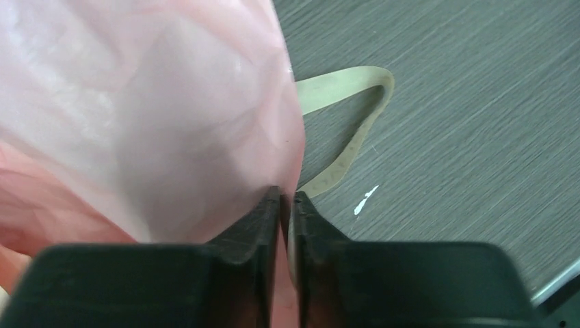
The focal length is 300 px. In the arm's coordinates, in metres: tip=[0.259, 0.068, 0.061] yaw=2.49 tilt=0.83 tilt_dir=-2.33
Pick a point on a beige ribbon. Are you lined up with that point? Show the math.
Beige ribbon: pixel (329, 88)
Going straight down, the gripper lands at: (279, 185)
Offset right in the image ~ 0.034 m
Offset up in the image ~ 0.065 m
Image right, in the arm's axes = (cos(yaw), sin(yaw)) = (cos(2.49), sin(2.49)) = (-0.795, 0.606)
Image up, in the arm's axes = (-sin(yaw), cos(yaw)) = (-0.606, -0.795)
Move = offset right * image right + offset up * image up = 0.034 * (-0.795, 0.606) + 0.065 * (-0.606, -0.795) = (-0.066, -0.031) m
New position = tip + move = (0.259, 0.068) + (-0.066, -0.031) = (0.193, 0.037) m
Length of the move = sqrt((-0.066)**2 + (-0.031)**2) = 0.073 m
Lined up (within 0.02 m)? 0.073 >= 0.02, so no
